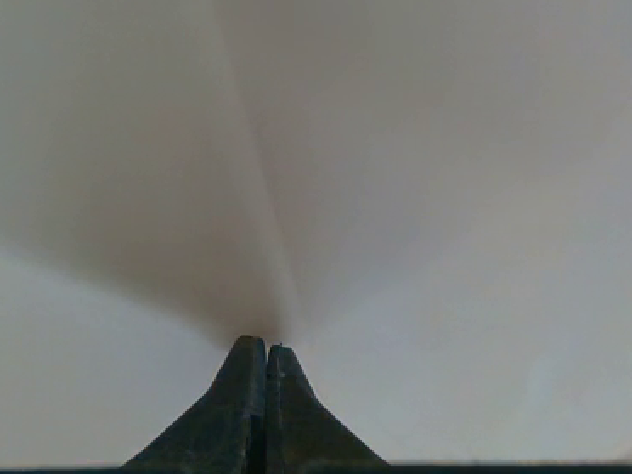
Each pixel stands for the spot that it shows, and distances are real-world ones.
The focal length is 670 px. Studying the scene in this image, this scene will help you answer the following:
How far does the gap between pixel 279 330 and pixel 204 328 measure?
17 millimetres

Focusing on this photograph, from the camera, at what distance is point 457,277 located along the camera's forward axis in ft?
0.511

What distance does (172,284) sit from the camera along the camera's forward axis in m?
0.140

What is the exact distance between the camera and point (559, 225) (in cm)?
15.3

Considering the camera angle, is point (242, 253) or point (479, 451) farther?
point (479, 451)

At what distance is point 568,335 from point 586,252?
2.7 centimetres

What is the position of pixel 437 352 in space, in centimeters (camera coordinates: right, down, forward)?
(3.0, 2.9, 16.9)

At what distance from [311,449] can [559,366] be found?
117 millimetres

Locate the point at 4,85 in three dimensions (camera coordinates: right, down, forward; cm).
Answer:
(-5.3, -2.6, 10.9)

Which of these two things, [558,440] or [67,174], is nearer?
[67,174]

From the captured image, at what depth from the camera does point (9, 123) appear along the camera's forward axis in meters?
0.113

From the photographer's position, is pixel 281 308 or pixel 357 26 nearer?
pixel 357 26

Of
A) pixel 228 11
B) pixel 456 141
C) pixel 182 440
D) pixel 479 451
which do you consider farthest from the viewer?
pixel 479 451

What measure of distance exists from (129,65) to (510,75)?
7.0cm

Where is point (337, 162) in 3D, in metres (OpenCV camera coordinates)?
(0.004, -0.014, 0.132)

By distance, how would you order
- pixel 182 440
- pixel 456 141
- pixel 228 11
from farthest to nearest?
pixel 456 141
pixel 228 11
pixel 182 440

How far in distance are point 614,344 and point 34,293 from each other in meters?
0.146

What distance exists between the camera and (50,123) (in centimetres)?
11.5

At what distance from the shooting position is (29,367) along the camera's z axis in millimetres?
145

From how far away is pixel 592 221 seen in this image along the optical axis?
154mm

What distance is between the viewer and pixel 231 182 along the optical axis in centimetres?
12.9

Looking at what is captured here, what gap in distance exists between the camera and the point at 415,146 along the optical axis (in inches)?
5.25

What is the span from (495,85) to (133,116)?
67 mm
